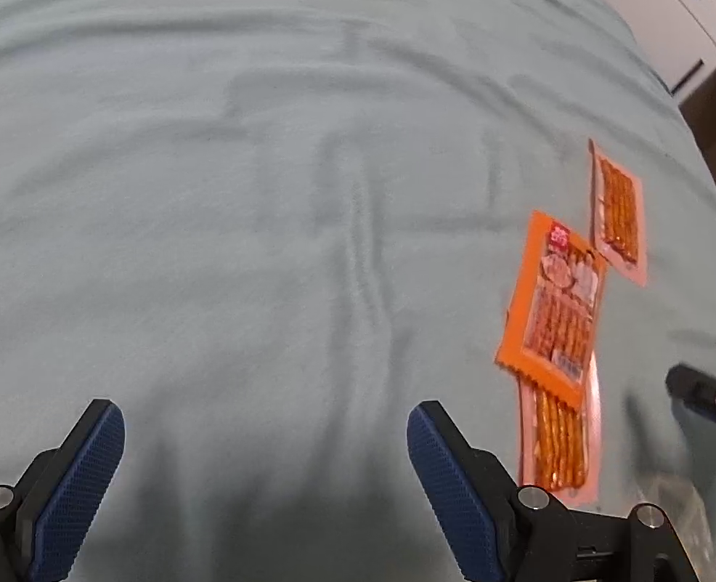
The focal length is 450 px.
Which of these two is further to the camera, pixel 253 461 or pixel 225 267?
pixel 225 267

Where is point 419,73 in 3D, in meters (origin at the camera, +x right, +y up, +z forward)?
(0.044, 0.137, 0.263)

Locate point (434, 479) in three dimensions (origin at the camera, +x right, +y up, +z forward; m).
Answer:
(0.020, -0.044, 0.101)

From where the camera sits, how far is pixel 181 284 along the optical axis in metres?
0.167

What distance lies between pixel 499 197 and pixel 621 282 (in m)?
0.109

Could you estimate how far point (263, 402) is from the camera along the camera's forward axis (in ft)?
0.538

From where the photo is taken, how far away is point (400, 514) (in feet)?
0.554

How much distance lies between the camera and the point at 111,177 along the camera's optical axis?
0.559ft

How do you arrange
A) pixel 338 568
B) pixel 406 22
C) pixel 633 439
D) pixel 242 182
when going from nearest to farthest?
pixel 338 568 → pixel 242 182 → pixel 633 439 → pixel 406 22

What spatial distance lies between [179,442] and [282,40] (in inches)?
8.79

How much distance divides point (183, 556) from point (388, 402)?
10.2 centimetres

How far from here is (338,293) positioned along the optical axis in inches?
7.49

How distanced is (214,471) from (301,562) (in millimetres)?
50

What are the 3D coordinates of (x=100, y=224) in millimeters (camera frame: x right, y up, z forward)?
(-105, 28, 162)

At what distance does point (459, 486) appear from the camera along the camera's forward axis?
88mm

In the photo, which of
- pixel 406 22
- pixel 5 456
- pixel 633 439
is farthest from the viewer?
pixel 406 22

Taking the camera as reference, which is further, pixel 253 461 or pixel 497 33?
pixel 497 33

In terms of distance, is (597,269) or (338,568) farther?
(597,269)

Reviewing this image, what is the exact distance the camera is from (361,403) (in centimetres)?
17.8

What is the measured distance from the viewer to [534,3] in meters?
0.388

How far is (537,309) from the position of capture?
0.737ft

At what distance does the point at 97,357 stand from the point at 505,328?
183 millimetres

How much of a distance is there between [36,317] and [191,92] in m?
0.133
